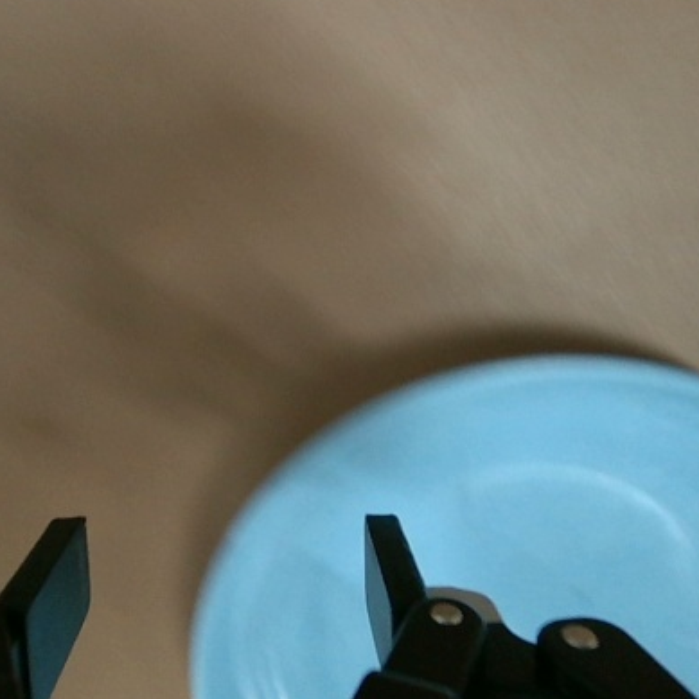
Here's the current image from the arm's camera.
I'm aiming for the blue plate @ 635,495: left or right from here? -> Right
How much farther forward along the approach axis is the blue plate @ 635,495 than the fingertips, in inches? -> About 1.2 in
